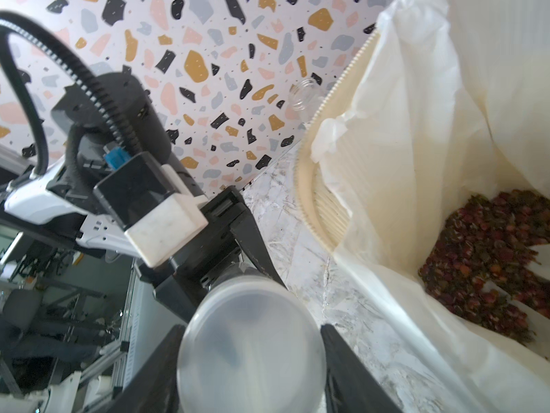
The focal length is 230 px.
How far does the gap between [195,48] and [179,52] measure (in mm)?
38

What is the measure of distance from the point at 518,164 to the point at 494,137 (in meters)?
0.042

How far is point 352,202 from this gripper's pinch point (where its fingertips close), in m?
0.094

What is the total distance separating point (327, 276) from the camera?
439mm

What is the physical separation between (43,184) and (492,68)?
0.502m

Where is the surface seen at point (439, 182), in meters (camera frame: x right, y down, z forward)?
(0.171, -0.024, 0.261)

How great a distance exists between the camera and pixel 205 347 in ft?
0.255

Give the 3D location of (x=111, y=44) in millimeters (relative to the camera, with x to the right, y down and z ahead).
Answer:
(-366, -336, 480)

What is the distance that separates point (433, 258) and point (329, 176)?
10.41 inches

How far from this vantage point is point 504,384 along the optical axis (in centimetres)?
7.1

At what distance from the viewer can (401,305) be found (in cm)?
9.1

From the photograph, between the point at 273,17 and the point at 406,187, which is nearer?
the point at 406,187

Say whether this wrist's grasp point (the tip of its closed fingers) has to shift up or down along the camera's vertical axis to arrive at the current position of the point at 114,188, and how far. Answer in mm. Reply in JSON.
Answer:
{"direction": "up", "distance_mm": 57}

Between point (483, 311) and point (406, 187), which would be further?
point (483, 311)

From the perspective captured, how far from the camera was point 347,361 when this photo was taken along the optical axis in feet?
0.245

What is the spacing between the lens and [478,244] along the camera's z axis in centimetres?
30.7

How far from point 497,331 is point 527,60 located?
250 mm

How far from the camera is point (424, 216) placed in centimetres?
28.0

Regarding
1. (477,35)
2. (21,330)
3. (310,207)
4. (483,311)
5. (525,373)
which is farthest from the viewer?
(21,330)

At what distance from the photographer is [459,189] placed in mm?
310

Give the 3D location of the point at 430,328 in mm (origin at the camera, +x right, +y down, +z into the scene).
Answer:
(52, 39, 84)

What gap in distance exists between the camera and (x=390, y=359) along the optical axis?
335 mm

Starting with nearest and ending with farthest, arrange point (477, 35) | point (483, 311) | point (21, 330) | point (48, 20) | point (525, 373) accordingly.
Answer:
point (525, 373)
point (477, 35)
point (483, 311)
point (48, 20)
point (21, 330)

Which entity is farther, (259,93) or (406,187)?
(259,93)

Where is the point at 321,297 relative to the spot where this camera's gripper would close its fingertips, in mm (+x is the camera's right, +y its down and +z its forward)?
(90, 103, 333)

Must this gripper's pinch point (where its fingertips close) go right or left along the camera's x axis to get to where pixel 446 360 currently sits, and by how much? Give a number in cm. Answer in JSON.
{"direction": "right", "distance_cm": 6.1}

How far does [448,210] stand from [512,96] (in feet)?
0.453
